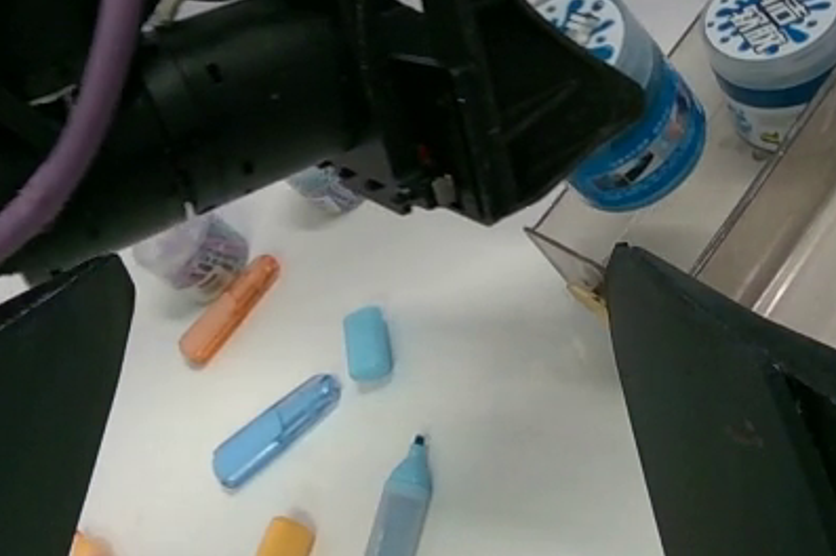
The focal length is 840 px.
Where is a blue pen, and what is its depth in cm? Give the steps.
Position in the image: (304, 407)
Edges: (217, 475), (339, 380)
Apparent size = √((339 − 217)² + (475 − 380)²) = 155 px
True size ≈ 8.6 cm
Distance = focal length × true size / apparent size = 840 × 8.6 / 155 = 46.6 cm
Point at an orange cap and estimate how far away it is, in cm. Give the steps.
Position in the image: (226, 314)
Edges: (185, 359), (274, 260)
Apparent size = √((274 − 185)² + (359 − 260)²) = 133 px
True size ≈ 8.5 cm
Distance = focal length × true size / apparent size = 840 × 8.5 / 133 = 53.7 cm
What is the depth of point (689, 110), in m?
0.32
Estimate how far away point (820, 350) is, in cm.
9.6
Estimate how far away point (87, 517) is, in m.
0.51
